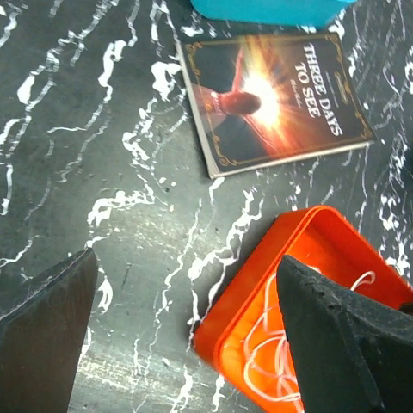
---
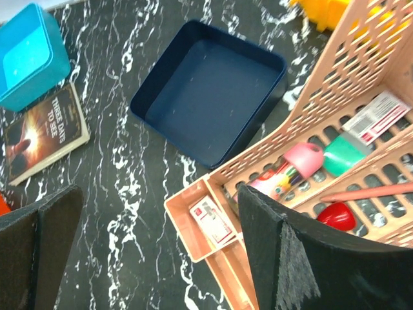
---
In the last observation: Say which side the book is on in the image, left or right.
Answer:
Left
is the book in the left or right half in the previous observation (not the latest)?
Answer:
Right
